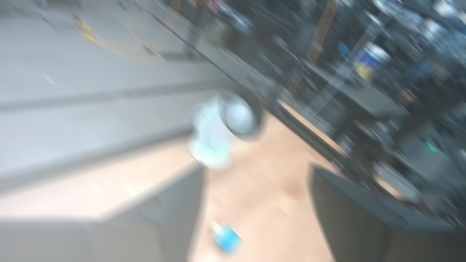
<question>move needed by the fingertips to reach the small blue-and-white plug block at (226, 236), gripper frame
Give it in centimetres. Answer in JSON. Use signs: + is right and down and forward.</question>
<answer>{"right_cm": -2.5, "down_cm": 24.5, "forward_cm": 21.7}</answer>
